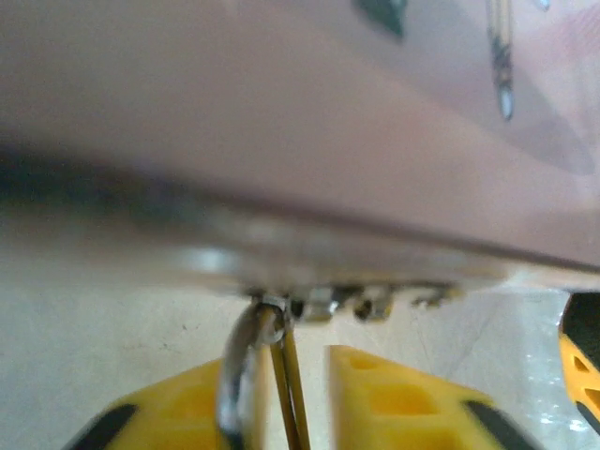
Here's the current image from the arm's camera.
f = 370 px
the spot at pixel (188, 340) camera range (meters) = 0.103
camera-to-spot at pixel (550, 413) distance (meters) = 0.262
lens-to-spot at pixel (120, 426) distance (meters) = 0.058
the spot at pixel (283, 431) camera range (meters) = 0.119
the spot at pixel (138, 320) depth (from camera) (meters) = 0.095
